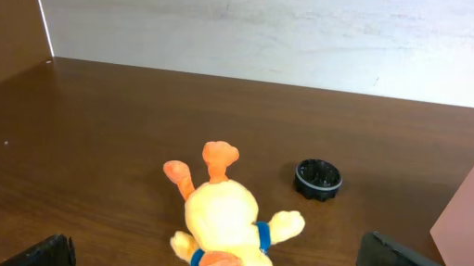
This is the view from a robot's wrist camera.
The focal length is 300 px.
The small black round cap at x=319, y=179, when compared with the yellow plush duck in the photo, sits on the right.
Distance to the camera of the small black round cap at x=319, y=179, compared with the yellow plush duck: farther.
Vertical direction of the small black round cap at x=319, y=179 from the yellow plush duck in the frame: up
